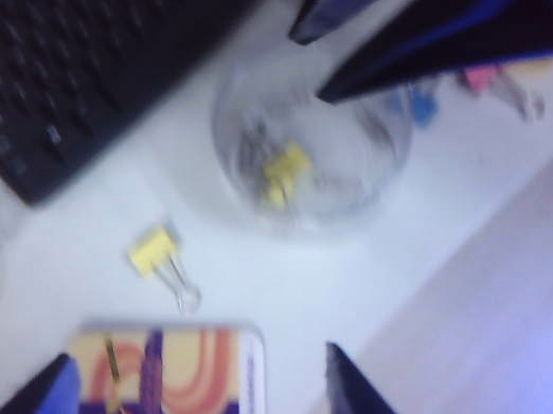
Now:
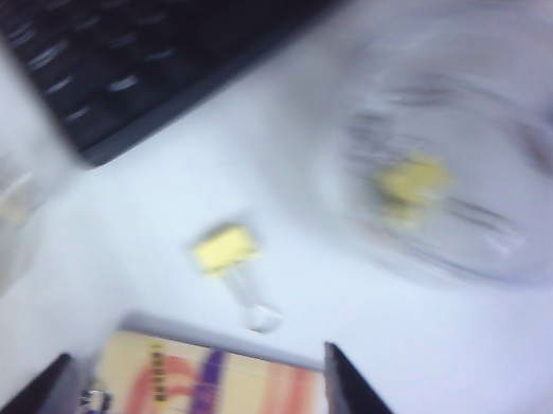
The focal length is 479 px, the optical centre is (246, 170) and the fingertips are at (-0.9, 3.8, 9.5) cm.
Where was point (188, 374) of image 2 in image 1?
[136, 355]
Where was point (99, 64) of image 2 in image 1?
[33, 124]
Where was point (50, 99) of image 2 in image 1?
out of view
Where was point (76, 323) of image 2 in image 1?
[43, 336]
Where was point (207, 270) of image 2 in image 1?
[142, 270]
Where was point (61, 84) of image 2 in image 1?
[7, 145]
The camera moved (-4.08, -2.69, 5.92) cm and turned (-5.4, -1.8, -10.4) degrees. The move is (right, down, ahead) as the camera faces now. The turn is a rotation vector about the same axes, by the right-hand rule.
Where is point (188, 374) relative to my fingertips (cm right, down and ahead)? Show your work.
In image 1: (136, 355)
Lens distortion: small
With the camera's turn undone = (136, 355) rotated by (5.4, 1.8, 10.4) degrees = (128, 283)
Disparity in y = 283 - 374 = -91 px
Pixels from centre = 283 - 170 = 113 px
Depth = (focal length × move down - pixels from centre × move ahead) / disparity = (479 × (-2.69) - 113 × 5.92) / (-91) = (-1288.51 - 668.96) / (-91) = -1957.47 / (-91) = 21.5 cm
Right of the camera = (x - centre x) × depth / focal length = (188 - 246) × 21.5 / 479 = -2.6 cm
Down from the camera = (y - centre y) × depth / focal length = (374 - 170) × 21.5 / 479 = 9.2 cm
From the fingertips = (right, down, depth) - fingertips = (-2.6, 9.2, 21.5) - (-0.9, 3.8, 9.5) = (-1.7, 5.4, 12.0) cm
Between the fingers? no
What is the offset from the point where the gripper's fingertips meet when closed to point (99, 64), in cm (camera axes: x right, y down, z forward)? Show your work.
In image 1: (33, 124)
Lens distortion: small
With the camera's turn undone = (33, 124) rotated by (5.4, 1.8, 10.4) degrees = (63, 42)
Disparity in x = 63 - 99 = -36 px
Pixels from centre = 63 - 246 = -183 px
Depth = (focal length × move right - pixels from centre × move ahead) / disparity = (479 × (-4.08) - (-183) × 5.92) / (-36) = (-1954.32 - (-1083.36)) / (-36) = -870.96 / (-36) = 24.2 cm
Right of the camera = (x - centre x) × depth / focal length = (99 - 246) × 24.2 / 479 = -7.4 cm
Down from the camera = (y - centre y) × depth / focal length = (64 - 170) × 24.2 / 479 = -5.4 cm
From the fingertips = (right, down, depth) - fingertips = (-7.4, -5.4, 24.2) - (-0.9, 3.8, 9.5) = (-6.5, -9.2, 14.7) cm
Between the fingers? no
